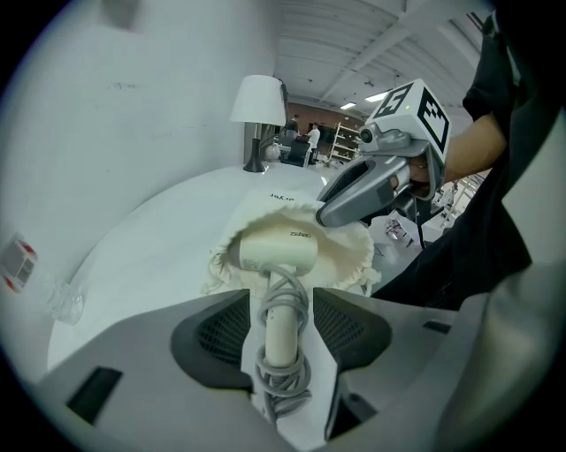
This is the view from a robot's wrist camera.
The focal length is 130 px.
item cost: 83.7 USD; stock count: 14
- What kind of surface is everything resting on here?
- A white tabletop
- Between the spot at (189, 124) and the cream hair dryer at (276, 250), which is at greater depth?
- The spot at (189, 124)
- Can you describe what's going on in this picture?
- Gripper jaws in the foreground are at the handle of a cream hair dryer with a grey cord wrapped around it, at the mouth of a cream cloth bag. A person in dark clothing on the right holds another gripper, which reaches to the edge of the bag. A lamp stands on the white table behind, and a workspace with people and shelves is visible farther back.
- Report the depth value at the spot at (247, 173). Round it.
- 51 cm
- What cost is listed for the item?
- 83.7 USD
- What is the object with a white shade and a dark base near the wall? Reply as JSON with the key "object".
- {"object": "table lamp"}
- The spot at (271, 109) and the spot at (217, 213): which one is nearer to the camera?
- The spot at (217, 213)
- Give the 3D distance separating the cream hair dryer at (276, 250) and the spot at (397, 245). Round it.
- 228 cm
